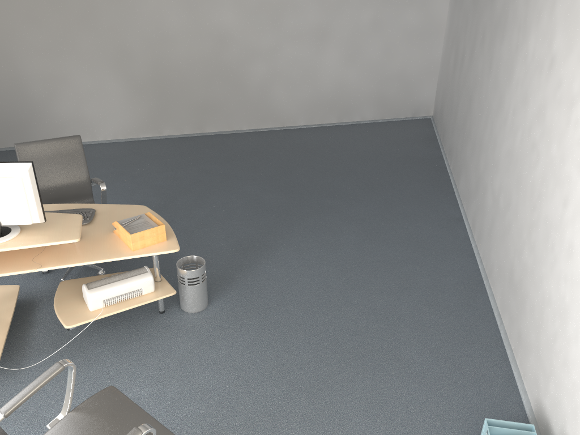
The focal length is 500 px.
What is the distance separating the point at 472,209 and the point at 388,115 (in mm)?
3797

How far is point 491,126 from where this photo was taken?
4.48 metres

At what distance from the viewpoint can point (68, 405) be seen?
86.8 inches

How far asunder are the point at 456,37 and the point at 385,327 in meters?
4.84

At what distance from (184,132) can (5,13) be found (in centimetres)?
262

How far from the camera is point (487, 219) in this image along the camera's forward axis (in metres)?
4.31

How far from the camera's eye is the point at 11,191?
9.19 feet

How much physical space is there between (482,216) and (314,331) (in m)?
2.00

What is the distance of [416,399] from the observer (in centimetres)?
301

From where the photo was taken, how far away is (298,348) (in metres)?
3.39

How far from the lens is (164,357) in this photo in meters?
3.29

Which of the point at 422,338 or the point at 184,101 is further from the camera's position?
the point at 184,101

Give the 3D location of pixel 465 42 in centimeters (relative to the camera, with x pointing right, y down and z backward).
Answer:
(213, -212, -609)

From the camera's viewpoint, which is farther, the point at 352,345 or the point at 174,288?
the point at 174,288

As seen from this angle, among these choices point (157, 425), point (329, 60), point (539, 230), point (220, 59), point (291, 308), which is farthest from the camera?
point (329, 60)

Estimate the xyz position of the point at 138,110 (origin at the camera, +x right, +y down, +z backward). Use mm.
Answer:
(-2141, -1516, -7097)

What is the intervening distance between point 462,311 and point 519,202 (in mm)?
909

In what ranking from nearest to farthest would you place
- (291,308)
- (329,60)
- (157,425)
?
(157,425)
(291,308)
(329,60)

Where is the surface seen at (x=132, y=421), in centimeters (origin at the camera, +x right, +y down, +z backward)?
(-68, 88, -216)

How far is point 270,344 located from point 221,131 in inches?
188

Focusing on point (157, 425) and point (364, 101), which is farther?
point (364, 101)

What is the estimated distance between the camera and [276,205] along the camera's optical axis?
5.39m

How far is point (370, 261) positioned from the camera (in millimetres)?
4396
